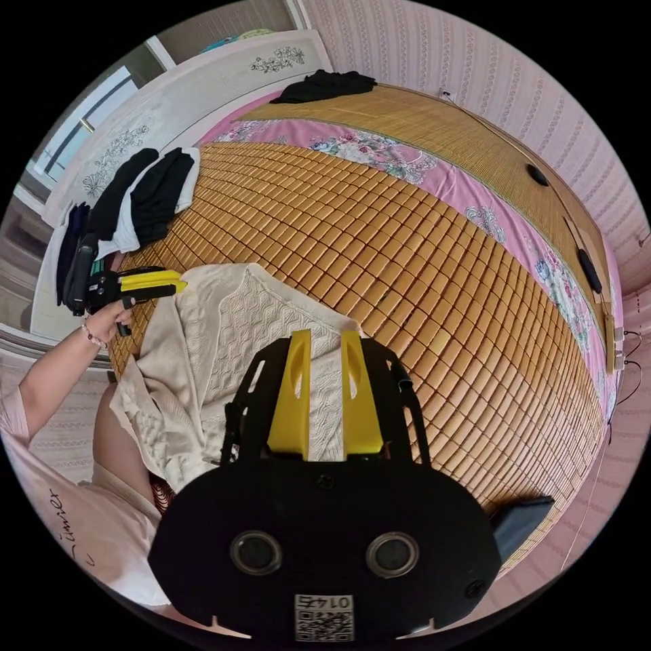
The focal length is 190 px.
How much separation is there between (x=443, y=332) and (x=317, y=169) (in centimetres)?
42.6

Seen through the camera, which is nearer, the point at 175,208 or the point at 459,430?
the point at 459,430

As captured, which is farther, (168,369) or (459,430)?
(168,369)

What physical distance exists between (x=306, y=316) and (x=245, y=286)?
12.4 cm

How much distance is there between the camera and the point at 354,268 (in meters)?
0.281

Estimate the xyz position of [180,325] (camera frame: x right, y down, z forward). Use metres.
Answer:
(-0.276, -0.013, 0.298)

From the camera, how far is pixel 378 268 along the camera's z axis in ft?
0.902

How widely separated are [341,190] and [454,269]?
0.850ft

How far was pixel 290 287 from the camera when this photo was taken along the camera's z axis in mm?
288

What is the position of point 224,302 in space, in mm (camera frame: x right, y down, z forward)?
(-177, -53, 299)

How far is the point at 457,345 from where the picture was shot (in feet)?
0.788

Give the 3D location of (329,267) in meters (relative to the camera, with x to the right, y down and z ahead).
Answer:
(0.005, -0.102, 0.288)

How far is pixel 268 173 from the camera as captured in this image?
1.165ft

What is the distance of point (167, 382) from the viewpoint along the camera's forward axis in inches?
11.13

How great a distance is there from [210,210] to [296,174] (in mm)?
223

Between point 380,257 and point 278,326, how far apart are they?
191mm

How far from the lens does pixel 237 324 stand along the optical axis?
0.954ft

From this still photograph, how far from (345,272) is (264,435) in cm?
26.2

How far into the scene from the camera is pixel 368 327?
263mm

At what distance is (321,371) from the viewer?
0.258 m
